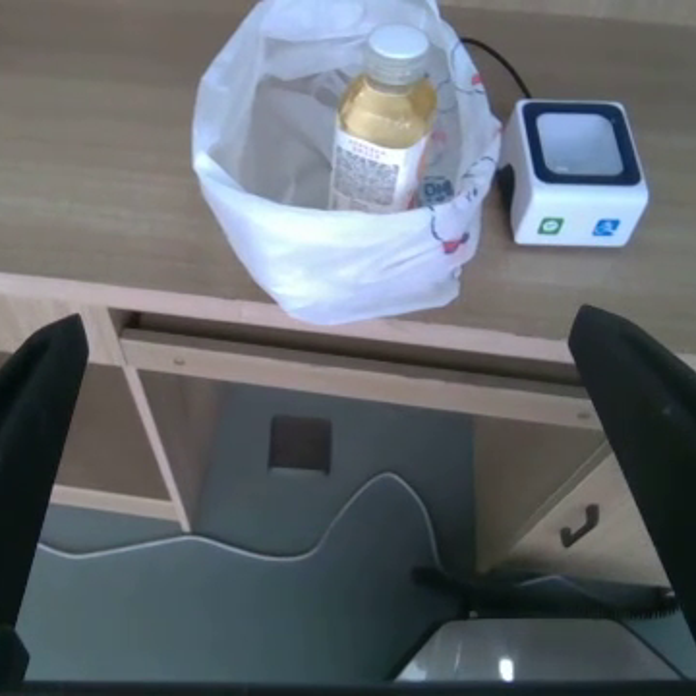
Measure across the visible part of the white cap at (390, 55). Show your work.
Real size ≈ 3.6 cm
Edges: (366, 55), (426, 55)
Size in the image = 426 - 366 = 60 px
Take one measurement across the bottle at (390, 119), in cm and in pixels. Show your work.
Real size ≈ 6.1 cm
Edges: (337, 114), (431, 123)
Size in the image = √((431 - 337)² + (123 - 114)²) = 94 px
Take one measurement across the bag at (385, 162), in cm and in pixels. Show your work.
Real size ≈ 22.1 cm
Edges: (194, 162), (495, 162)
Size in the image = 495 - 194 = 301 px
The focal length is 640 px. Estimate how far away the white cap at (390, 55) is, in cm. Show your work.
Depth = focal length × real size / size in the image = 640 × 3.6 / 60 = 38.4 cm
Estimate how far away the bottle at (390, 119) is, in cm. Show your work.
Depth = focal length × real size / size in the image = 640 × 6.1 / 94 = 41.5 cm
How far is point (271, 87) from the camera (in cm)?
60.8
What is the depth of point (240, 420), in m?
1.220
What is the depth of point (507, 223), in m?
0.544
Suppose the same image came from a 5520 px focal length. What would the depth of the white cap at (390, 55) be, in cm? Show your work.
Depth = focal length × real size / size in the image = 5520 × 3.6 / 60 = 331.2 cm
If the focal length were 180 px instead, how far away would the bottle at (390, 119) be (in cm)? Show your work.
Depth = focal length × real size / size in the image = 180 × 6.1 / 94 = 11.7 cm
